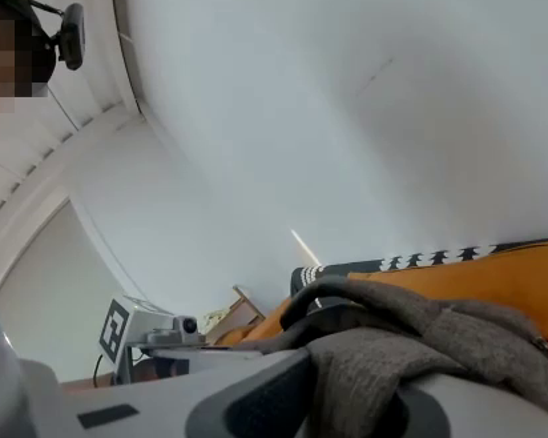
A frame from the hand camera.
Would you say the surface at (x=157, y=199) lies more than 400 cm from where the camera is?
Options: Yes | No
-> No
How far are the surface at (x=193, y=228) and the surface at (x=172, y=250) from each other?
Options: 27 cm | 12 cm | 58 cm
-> 27 cm
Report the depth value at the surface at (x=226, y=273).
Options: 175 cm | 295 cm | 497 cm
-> 175 cm
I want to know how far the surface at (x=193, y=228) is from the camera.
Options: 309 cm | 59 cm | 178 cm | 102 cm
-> 178 cm
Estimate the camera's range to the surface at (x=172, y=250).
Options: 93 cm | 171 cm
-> 171 cm
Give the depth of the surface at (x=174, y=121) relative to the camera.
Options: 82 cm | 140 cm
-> 140 cm
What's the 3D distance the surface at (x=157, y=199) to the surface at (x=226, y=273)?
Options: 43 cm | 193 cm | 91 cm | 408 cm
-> 91 cm
